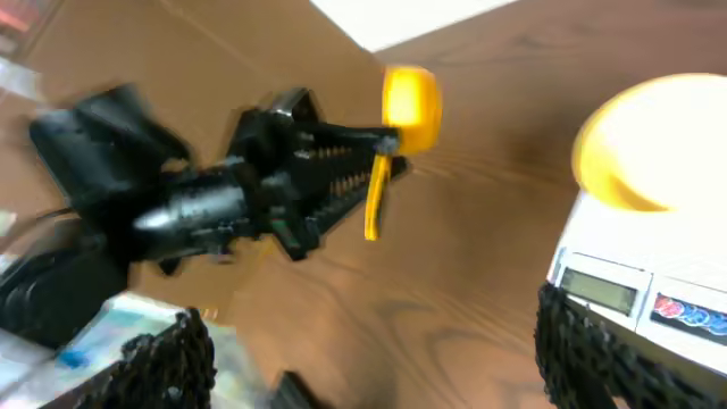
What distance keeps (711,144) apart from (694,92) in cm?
4.3

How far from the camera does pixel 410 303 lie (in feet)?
1.631

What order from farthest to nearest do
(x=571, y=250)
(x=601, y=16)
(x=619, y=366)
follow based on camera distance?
(x=601, y=16) → (x=571, y=250) → (x=619, y=366)

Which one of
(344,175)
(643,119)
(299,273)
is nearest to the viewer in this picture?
(344,175)

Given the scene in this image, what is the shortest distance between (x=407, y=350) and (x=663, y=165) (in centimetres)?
33.4

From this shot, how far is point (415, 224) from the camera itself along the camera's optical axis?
1.843ft

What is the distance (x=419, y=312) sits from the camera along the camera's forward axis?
47.9 centimetres

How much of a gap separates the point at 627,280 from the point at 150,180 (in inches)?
14.72

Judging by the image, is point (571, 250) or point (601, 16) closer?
point (571, 250)

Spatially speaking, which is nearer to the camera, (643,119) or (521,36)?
(643,119)

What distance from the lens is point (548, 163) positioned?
0.435 meters

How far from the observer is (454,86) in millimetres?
642

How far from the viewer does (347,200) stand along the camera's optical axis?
24.3 cm

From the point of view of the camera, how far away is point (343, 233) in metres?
0.697

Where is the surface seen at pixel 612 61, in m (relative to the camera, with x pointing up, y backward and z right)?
(0.166, -0.430, 0.298)

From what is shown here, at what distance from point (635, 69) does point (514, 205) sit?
0.196 metres

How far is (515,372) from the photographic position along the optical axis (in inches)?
14.10

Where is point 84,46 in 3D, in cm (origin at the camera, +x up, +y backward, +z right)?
(29.4, -68.5, -51.8)

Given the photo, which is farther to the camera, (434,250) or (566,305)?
(434,250)

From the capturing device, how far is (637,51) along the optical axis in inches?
16.24

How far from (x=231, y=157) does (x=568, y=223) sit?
13.53 inches

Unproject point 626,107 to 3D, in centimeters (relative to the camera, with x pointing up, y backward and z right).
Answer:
(8.1, -31.0, 22.6)

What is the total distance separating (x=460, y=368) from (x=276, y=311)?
1.472 ft
